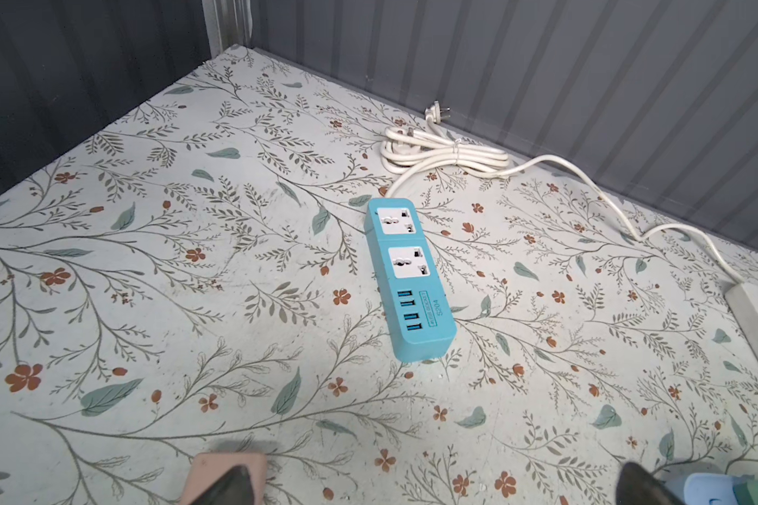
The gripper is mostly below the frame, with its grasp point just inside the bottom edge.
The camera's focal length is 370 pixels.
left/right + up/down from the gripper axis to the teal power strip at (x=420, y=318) Left: 0.8 centimetres, down: 7.9 centimetres.
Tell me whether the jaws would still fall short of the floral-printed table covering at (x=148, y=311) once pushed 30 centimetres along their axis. No.
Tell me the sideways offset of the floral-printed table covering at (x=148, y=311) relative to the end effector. Left: 21.5 centimetres.
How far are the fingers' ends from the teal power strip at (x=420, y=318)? 21.3 centimetres.
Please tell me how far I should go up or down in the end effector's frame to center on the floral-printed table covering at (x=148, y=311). Down: 6.0 centimetres.
